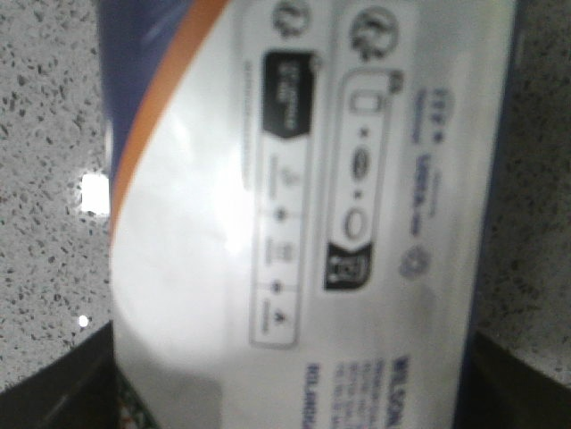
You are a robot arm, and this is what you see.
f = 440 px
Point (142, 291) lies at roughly 6.5 cm from the camera.
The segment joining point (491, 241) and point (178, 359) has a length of 10.1 cm.
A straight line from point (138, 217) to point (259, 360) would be 2.6 cm long.
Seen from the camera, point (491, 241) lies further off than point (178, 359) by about 6.5 cm.
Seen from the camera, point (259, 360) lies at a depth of 6.0 cm.
